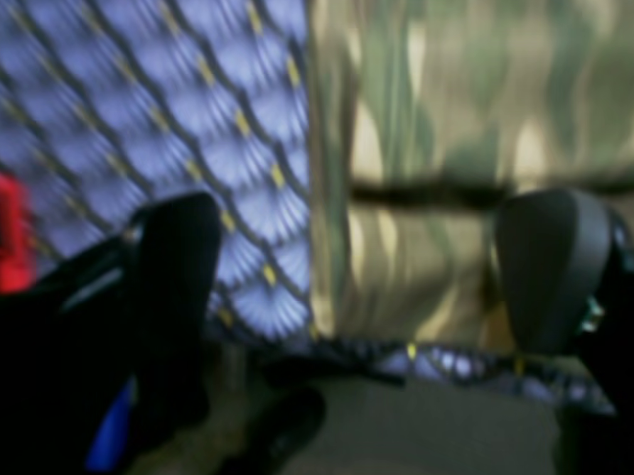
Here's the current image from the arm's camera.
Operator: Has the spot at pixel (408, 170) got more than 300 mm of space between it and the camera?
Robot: no
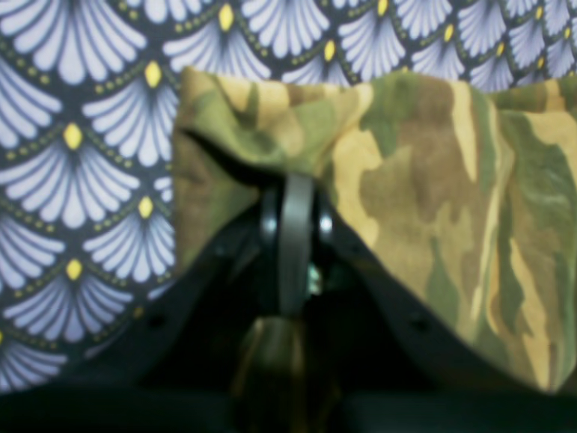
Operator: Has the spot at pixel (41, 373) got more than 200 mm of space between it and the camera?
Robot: no
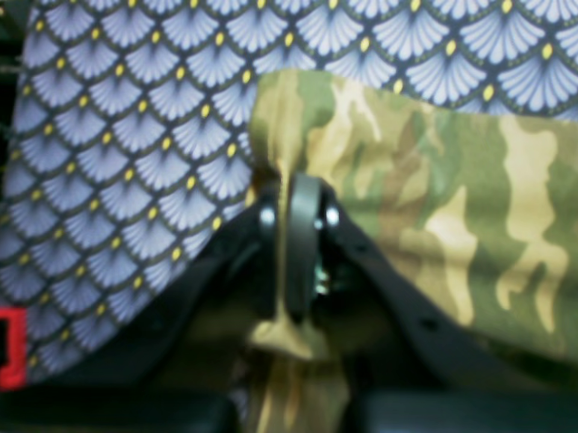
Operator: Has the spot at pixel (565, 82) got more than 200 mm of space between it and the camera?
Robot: no
